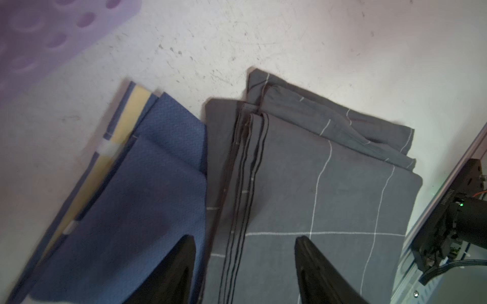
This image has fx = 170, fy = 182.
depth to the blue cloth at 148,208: 10.9 cm
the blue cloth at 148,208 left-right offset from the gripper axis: left by 6.1 cm
